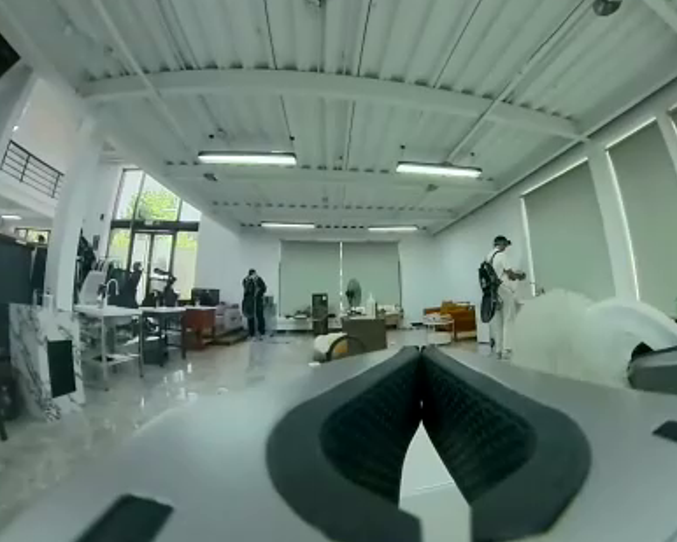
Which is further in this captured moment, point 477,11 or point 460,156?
point 460,156

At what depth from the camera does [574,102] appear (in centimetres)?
165.3

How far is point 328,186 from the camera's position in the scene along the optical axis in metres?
4.466

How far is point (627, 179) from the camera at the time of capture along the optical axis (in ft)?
5.551

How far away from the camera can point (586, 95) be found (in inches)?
59.02

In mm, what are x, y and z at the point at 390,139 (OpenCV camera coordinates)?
(572, -1587, 2906)

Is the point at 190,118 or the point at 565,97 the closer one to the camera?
the point at 565,97

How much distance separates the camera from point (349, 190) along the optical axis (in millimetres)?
4559

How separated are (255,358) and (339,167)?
3.340 metres

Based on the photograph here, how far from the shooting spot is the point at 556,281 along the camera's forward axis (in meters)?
3.020

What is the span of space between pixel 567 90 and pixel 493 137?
1.082 m

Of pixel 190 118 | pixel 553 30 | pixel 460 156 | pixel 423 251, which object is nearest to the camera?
pixel 553 30

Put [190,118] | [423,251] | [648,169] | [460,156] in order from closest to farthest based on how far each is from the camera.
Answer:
[648,169] < [190,118] < [460,156] < [423,251]

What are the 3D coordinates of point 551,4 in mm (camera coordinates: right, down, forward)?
(1315, -1772, 809)

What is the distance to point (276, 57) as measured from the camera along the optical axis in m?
1.802

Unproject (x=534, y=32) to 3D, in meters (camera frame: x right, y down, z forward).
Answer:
(1.349, -1.753, 1.084)

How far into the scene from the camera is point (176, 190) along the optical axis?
4.380m

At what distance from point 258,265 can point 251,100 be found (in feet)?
14.827

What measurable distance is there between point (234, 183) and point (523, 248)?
5033 mm

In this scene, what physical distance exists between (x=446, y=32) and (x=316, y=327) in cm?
619.2

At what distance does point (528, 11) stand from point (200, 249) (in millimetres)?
7363

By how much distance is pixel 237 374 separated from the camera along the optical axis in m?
3.578

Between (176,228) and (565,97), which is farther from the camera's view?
(176,228)
